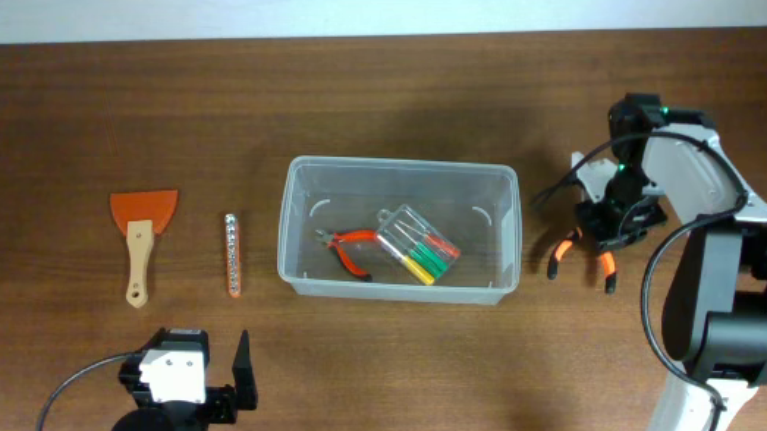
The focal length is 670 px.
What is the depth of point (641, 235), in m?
0.87
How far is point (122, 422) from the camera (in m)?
0.60
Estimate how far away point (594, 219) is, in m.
0.86
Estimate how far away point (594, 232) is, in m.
0.85
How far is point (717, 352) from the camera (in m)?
0.54
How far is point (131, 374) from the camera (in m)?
0.71
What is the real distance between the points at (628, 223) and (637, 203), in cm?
4.5
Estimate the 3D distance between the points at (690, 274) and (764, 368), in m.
0.10
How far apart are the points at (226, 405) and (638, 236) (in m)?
0.55
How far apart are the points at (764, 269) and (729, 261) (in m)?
0.07
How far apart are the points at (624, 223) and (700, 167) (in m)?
0.22
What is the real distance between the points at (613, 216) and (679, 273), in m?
0.28
